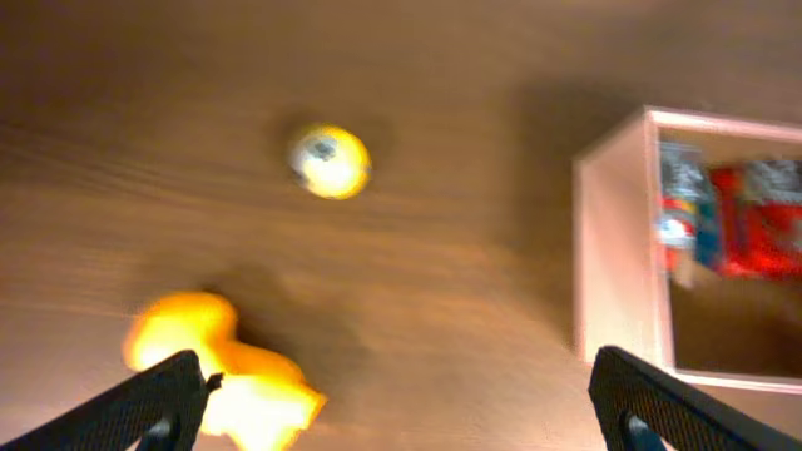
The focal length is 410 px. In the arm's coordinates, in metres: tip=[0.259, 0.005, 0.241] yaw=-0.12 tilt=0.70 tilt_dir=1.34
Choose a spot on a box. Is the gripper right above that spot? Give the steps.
Box: at (711, 326)
Spot straight below the gripper: (371, 337)
Gap right in the picture ~ 0.309 m
Gap up in the picture ~ 0.012 m
Picture right, in the arm's axes = (cos(yaw), sin(yaw)) = (cos(-0.12), sin(-0.12)) = (0.993, -0.120)
Picture up, in the arm's axes = (-sin(yaw), cos(yaw)) = (0.120, 0.993)
Move = gap right * picture right + gap up * picture up = 0.309 * (0.993, -0.120) + 0.012 * (0.120, 0.993) = (0.308, -0.025) m
Goal = tip + move = (0.259, 0.005) + (0.308, -0.025) = (0.567, -0.020) m
Distance to move = sqrt(0.308**2 + (-0.025)**2) = 0.309 m
Lined up (within 0.02 m)? 0.309 >= 0.02, so no
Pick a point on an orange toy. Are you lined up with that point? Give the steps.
Orange toy: at (263, 407)
Spot straight below the gripper: (371, 337)
Gap right in the picture ~ -0.070 m
Gap up in the picture ~ -0.043 m
Picture right, in the arm's axes = (cos(yaw), sin(yaw)) = (cos(-0.12), sin(-0.12)) = (0.993, -0.120)
Picture up, in the arm's axes = (-sin(yaw), cos(yaw)) = (0.120, 0.993)
Move = gap right * picture right + gap up * picture up = -0.070 * (0.993, -0.120) + (-0.043) * (0.120, 0.993) = (-0.075, -0.034) m
Goal = tip + move = (0.259, 0.005) + (-0.075, -0.034) = (0.184, -0.029) m
Distance to move = sqrt((-0.075)**2 + (-0.034)**2) = 0.082 m
Lined up (within 0.02 m)? 0.082 >= 0.02, so no
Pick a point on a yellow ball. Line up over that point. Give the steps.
Yellow ball: at (330, 158)
Spot straight below the gripper: (371, 337)
Gap right in the picture ~ -0.038 m
Gap up in the picture ~ 0.136 m
Picture right, in the arm's axes = (cos(yaw), sin(yaw)) = (cos(-0.12), sin(-0.12)) = (0.993, -0.120)
Picture up, in the arm's axes = (-sin(yaw), cos(yaw)) = (0.120, 0.993)
Move = gap right * picture right + gap up * picture up = -0.038 * (0.993, -0.120) + 0.136 * (0.120, 0.993) = (-0.021, 0.140) m
Goal = tip + move = (0.259, 0.005) + (-0.021, 0.140) = (0.238, 0.145) m
Distance to move = sqrt((-0.021)**2 + 0.140**2) = 0.142 m
Lined up to begin with (within 0.02 m)? 0.142 >= 0.02, so no
